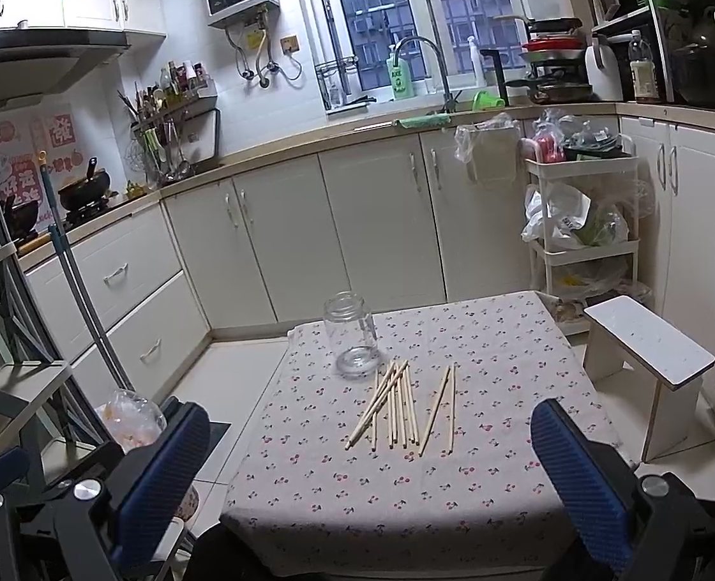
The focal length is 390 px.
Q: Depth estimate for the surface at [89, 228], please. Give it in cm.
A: 116.3
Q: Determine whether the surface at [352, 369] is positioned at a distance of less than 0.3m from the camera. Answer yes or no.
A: No
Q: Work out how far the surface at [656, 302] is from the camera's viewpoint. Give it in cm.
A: 107.2
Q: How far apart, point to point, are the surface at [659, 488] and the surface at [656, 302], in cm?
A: 139.6
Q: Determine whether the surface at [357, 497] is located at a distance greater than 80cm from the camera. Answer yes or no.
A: No
